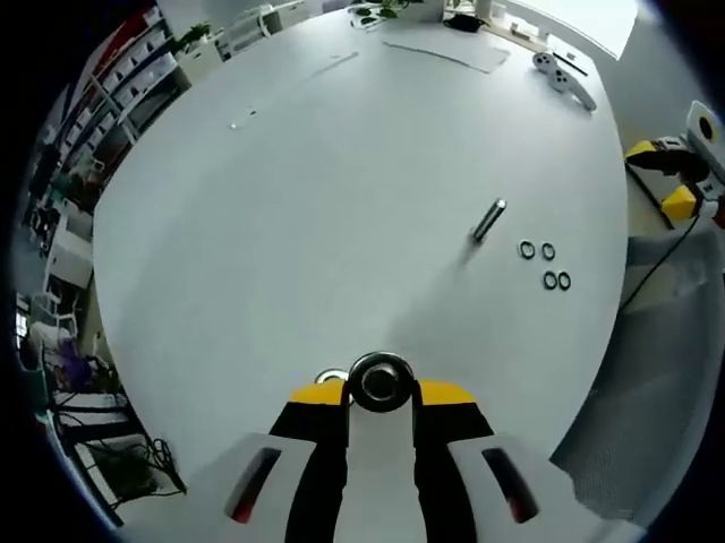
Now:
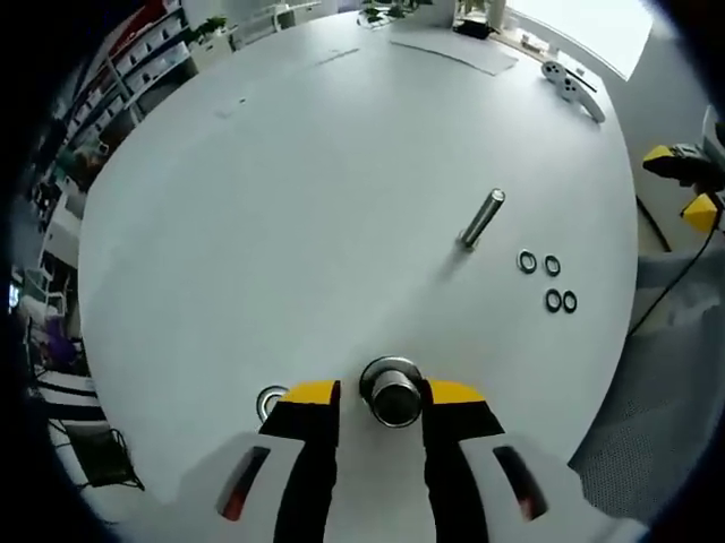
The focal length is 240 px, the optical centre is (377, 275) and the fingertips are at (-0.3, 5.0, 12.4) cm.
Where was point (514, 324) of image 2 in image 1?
[518, 302]
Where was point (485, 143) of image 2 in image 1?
[485, 144]
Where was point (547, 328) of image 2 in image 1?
[545, 305]
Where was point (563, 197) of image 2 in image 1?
[557, 189]
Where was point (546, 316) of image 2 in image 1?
[544, 294]
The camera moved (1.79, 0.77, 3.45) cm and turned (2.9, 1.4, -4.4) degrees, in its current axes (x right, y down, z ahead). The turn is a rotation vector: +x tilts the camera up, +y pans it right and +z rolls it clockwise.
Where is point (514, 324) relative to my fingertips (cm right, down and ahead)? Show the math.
In image 1: (518, 302)
Lens distortion: too large to triangulate
Estimated depth ~ 15.1 cm
Right of the camera ~ 10.0 cm
Down from the camera ~ 3.6 cm
From the fingertips = (right, down, depth) - fingertips = (10.0, 3.6, 15.1) - (-0.3, 5.0, 12.4) = (10.3, -1.4, 2.7) cm
If I closed now, would that point be between the fingertips? no
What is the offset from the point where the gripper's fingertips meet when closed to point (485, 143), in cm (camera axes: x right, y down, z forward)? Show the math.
In image 1: (485, 144)
Lens distortion: noticeable, but triangulation still works here
With the camera's turn undone = (485, 144) rotated by (-2.9, -1.4, 4.4) degrees = (484, 169)
Disparity in y = 169 - 143 = 26 px
Pixels from centre = 169 - 275 = -106 px
Depth = (focal length * move down - pixels from centre * move ahead) / disparity = (240 * 0.77 - (-106) * 3.45) / 26 = (184.8 - (-365.7)) / 26 = 550.5 / 26 = 21.2 cm
Right of the camera ~ 11.7 cm
Down from the camera ~ -14.3 cm
From the fingertips = (right, down, depth) - fingertips = (11.7, -14.3, 21.2) - (-0.3, 5.0, 12.4) = (12.0, -19.3, 8.8) cm
If I closed now, would that point be between the fingertips? no
